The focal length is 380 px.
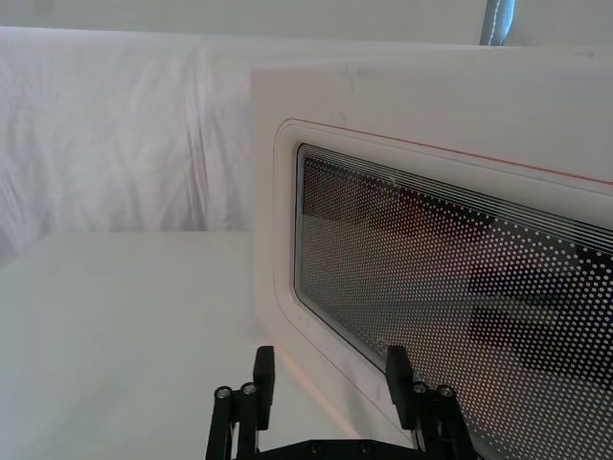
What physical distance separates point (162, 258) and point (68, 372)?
0.738 ft

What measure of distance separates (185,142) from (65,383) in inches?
16.85

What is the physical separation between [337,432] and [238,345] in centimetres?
13.2

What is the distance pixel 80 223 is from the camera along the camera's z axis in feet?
2.184

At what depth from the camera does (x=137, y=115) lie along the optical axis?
0.623 meters

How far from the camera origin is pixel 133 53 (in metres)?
0.595

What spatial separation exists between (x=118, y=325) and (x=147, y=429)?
0.488 ft

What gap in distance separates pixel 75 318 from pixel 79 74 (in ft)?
1.337

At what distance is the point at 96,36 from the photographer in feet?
1.933

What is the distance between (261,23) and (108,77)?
355 mm

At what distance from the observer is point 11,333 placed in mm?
382

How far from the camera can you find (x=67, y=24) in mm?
745

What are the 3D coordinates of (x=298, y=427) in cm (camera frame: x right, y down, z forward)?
(-0.8, 14.9, 28.5)

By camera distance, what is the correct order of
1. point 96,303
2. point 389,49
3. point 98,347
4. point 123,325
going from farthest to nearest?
point 389,49 → point 96,303 → point 123,325 → point 98,347

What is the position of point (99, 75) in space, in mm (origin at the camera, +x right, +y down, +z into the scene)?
(-334, -248, 599)

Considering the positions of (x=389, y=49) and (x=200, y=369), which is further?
(x=389, y=49)

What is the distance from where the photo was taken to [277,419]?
0.292m

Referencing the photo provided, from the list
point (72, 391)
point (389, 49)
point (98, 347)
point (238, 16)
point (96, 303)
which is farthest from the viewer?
point (238, 16)

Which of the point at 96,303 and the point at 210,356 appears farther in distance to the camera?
the point at 96,303

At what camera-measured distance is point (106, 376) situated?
0.332 metres

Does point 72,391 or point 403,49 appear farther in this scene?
point 403,49

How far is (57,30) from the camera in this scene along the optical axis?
0.584 metres

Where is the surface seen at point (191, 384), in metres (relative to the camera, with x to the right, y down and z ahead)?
(-0.101, 0.132, 0.324)
